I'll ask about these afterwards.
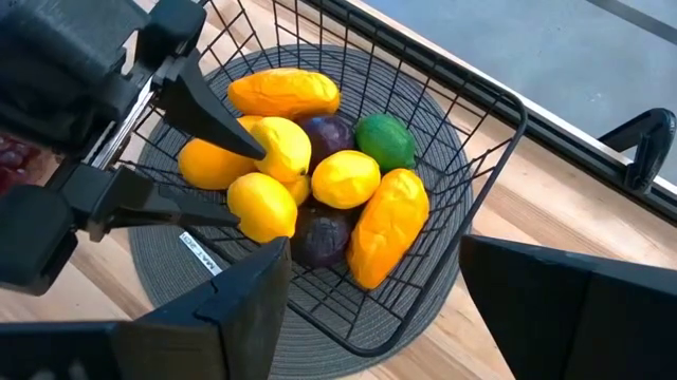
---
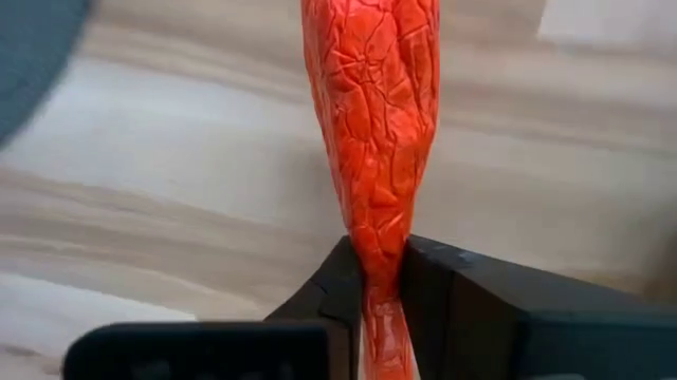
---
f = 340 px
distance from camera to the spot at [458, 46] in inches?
4.7 inches
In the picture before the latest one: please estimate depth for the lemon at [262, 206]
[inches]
11.1 inches
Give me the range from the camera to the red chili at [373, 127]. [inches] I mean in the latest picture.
3.0 inches
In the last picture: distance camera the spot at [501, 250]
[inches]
5.3 inches
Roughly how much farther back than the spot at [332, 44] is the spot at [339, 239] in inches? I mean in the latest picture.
2.8 inches
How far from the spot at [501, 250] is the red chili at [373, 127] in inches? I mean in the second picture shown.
3.5 inches
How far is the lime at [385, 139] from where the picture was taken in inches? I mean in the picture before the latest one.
13.3 inches
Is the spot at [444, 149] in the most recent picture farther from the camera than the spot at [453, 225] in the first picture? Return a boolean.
false
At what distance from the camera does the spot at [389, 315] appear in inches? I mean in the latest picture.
3.4 inches
